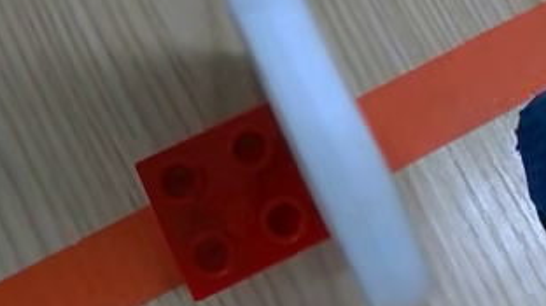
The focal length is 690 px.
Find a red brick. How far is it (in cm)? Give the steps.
Location: (230, 208)
Edges: (198, 135), (262, 270)
Span in the image = sqrt((262 - 198)^2 + (270 - 135)^2) = 149 px
Real span ≈ 3.1 cm
Depth = focal length * real span / span in the image = 690 * 3.1 / 149 = 14.4 cm
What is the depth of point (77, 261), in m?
0.16
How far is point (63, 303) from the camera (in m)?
0.16
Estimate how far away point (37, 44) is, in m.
0.17
